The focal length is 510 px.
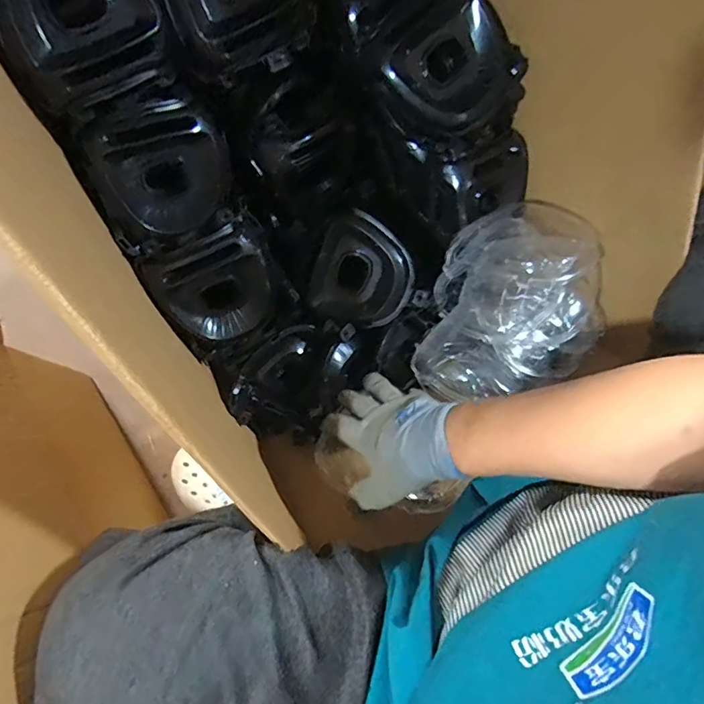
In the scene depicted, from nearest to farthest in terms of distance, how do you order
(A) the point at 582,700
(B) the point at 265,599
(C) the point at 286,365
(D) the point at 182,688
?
1. (A) the point at 582,700
2. (D) the point at 182,688
3. (B) the point at 265,599
4. (C) the point at 286,365

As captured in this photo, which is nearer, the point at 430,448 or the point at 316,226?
the point at 430,448

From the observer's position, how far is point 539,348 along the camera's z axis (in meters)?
0.528

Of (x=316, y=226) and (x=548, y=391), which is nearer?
(x=548, y=391)

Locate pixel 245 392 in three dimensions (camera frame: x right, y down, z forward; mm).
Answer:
(-130, 50, 624)

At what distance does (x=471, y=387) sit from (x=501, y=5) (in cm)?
38.2

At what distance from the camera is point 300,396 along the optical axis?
0.633 metres

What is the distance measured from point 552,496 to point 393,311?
9.60 inches

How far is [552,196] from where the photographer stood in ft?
1.920

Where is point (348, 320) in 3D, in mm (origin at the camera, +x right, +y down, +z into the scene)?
(-3, -36, 580)

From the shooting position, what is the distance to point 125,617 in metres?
0.343

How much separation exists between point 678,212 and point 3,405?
0.662 m

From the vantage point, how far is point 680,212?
419 mm

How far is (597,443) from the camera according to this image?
1.203 ft

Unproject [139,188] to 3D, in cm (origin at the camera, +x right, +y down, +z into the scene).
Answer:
(-20.3, -15.7, 49.0)

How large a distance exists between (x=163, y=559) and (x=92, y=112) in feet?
1.230

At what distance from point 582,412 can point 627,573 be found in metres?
0.123

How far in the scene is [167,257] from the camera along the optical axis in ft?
1.696

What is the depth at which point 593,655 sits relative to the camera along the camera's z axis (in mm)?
257

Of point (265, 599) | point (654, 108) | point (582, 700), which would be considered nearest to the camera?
point (582, 700)

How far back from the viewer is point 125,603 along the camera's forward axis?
35.1 centimetres

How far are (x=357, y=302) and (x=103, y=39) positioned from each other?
0.327 meters

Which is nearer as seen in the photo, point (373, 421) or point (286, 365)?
point (373, 421)
